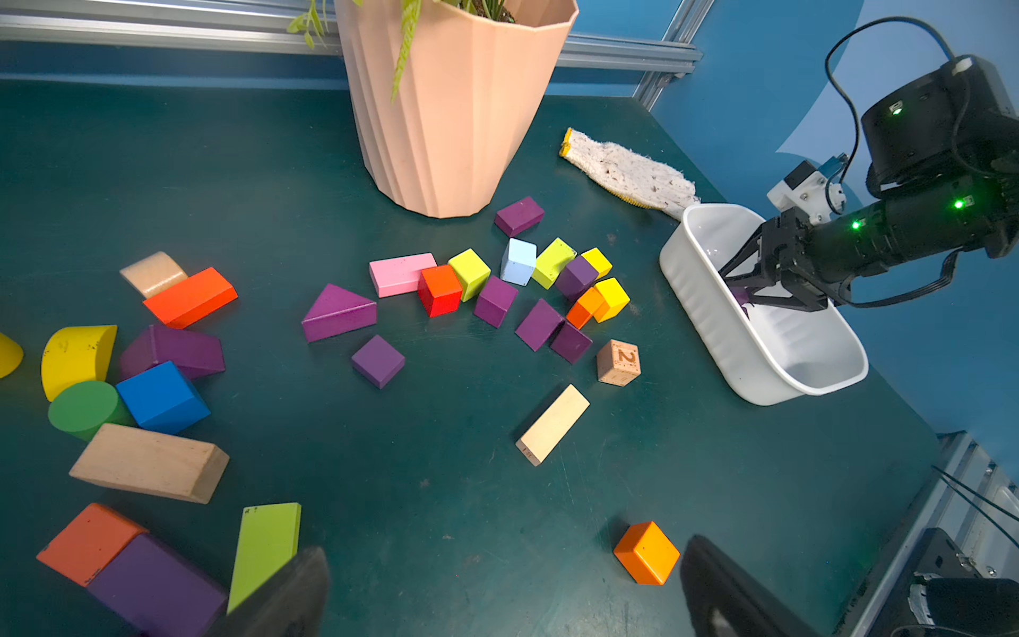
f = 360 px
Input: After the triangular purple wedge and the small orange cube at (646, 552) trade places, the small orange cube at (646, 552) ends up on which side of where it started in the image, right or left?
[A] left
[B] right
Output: [A]
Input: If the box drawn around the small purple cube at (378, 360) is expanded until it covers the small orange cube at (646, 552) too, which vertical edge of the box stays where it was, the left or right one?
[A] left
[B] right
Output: [A]
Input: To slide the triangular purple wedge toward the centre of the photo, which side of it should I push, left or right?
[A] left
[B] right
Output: [A]
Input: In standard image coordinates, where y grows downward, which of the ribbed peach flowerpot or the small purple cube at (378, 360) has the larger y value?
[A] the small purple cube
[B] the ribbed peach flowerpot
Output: [A]
